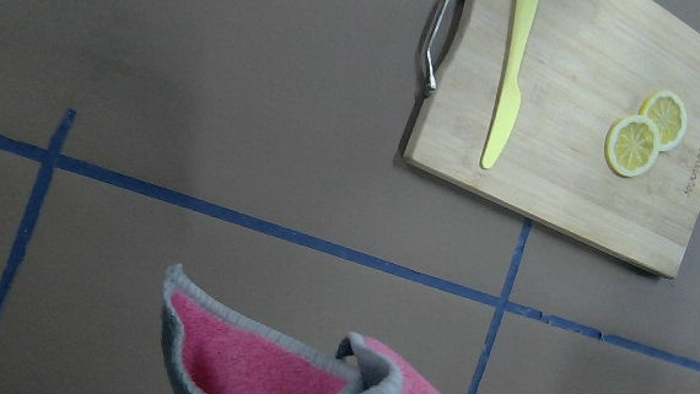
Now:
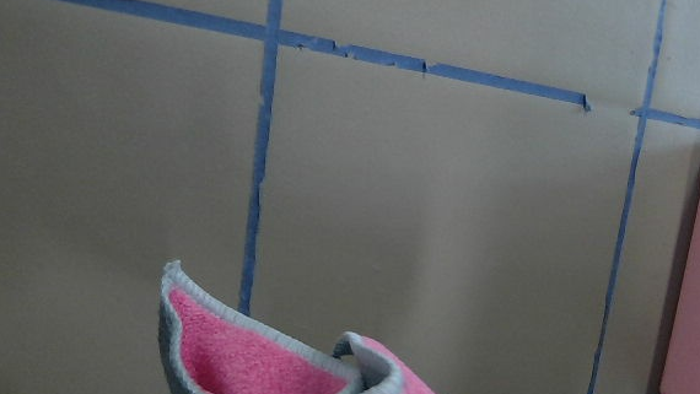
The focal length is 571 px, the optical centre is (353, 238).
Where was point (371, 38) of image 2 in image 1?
[567, 312]
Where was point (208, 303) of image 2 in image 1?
moved
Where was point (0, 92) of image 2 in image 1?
[331, 324]
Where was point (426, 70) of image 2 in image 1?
[601, 338]
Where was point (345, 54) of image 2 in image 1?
[547, 321]
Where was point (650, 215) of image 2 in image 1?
out of view
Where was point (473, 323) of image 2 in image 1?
out of view
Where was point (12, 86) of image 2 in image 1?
[338, 321]
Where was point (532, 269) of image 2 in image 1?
out of view
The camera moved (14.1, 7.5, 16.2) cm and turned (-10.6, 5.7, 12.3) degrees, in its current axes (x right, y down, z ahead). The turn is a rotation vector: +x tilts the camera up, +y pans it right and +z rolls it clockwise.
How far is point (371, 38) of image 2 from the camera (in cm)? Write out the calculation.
In image 1: (567, 312)
Lens distortion: small
With the camera's turn undone = (567, 312) rotated by (10.6, -5.7, -12.3) degrees = (504, 166)
Shift in x = 504 - 371 = 133 px
Pixels from centre = 504 - 353 = 151 px
Depth = (focal length × move right - pixels from centre × move ahead) / shift = (571 × 14.1 - 151 × 16.2) / 133 = (8051.1 - 2446.2) / 133 = 5604.9 / 133 = 42.1 cm
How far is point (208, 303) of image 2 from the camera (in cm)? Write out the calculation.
In image 1: it moved, so can't triangulate
Depth by eye ≈ 24.4 cm
